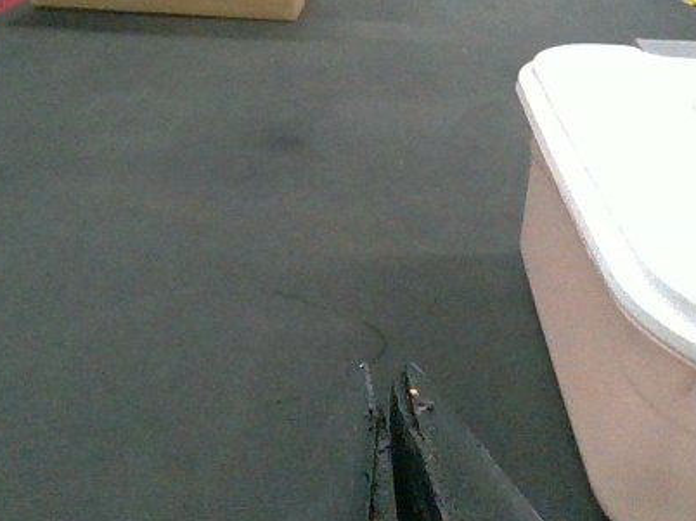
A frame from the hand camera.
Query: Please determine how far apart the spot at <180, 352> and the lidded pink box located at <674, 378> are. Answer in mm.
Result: About 287 mm.
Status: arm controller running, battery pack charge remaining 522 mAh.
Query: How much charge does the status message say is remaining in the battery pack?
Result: The battery pack has 522 mAh of charge remaining.
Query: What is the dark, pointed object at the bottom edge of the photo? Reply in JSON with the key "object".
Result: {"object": "gripper fingers"}
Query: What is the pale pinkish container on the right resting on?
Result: It is resting on a flat, dark grey surface.
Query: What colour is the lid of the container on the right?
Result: White
